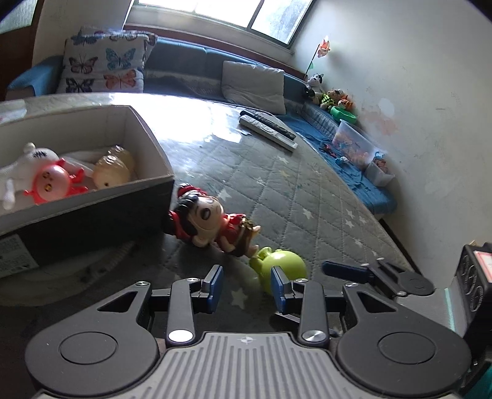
Camera distance of the cardboard box located at (92, 211)? In millimetres, please. A rough figure will do. 145
What's the z-distance of point (383, 282) from the camera? In millimetres, please. A rough figure will do. 186
depth of point (370, 213)
In millimetres, please. A rough figure will do. 487
Determine the additional camera distance of point (108, 90) over point (201, 286). In millimetres, please. A rough figure will do. 962
Is point (185, 70) in excess of 3000 mm from the lens? no
Give me the depth of point (229, 54). In millimetres, please. A rough figure will do. 1685
Camera distance of point (185, 79)? In millimetres, please. A rough figure will do. 1566
